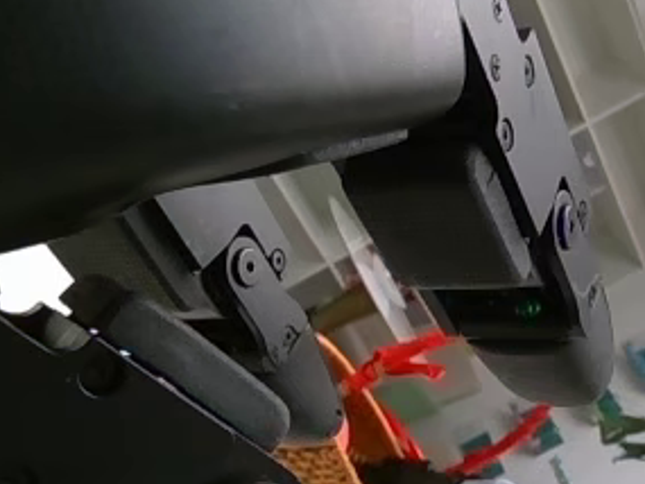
<question>which of the wicker basket seen at [327, 476] and the spot at [637, 256] does the camera see from farther away</question>
<answer>Looks like the spot at [637, 256].</answer>
<question>Need depth of the spot at [612, 177] from the camera.</question>
<answer>Somewhere near 13.6 feet.</answer>
<question>What's the 3D distance the spot at [612, 177] to the wicker basket seen at [327, 476]?</question>
<answer>I get 12.8 feet.</answer>
<question>Estimate how far from the lens the spot at [609, 462] is.</question>
<answer>I'd estimate 10.8 feet.</answer>
<question>Estimate the camera's range to the spot at [614, 197].</question>
<answer>Around 13.6 feet.</answer>
<question>Find the distance between the spot at [573, 73] and the camera.</question>
<answer>13.0 feet from the camera.</answer>
<question>In three-dimensional space, how far apart are the spot at [637, 256] and the spot at [573, 73]?</question>
<answer>Close to 3.0 feet.</answer>
<question>Not the pixel distance, the real one: how far is the spot at [614, 197] from the spot at [609, 462]?</question>
<answer>Close to 4.5 feet.</answer>
